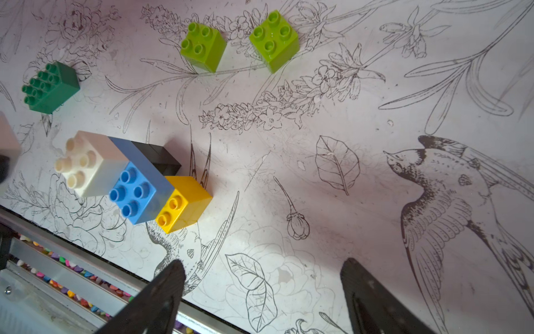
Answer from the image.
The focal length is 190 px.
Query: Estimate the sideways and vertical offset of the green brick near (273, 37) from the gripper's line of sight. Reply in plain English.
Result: Getting the TCP in line with the green brick near (273, 37) takes 0.008 meters to the right and 0.105 meters up.
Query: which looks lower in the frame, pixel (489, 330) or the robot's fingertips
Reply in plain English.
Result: Pixel (489, 330) is lower in the frame.
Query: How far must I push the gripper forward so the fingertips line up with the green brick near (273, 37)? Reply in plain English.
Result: The forward offset of the green brick near (273, 37) from the gripper's fingertips along the gripper's axis is 0.123 meters.
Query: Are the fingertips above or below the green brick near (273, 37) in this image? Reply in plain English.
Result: The fingertips appear below the green brick near (273, 37) in the image.
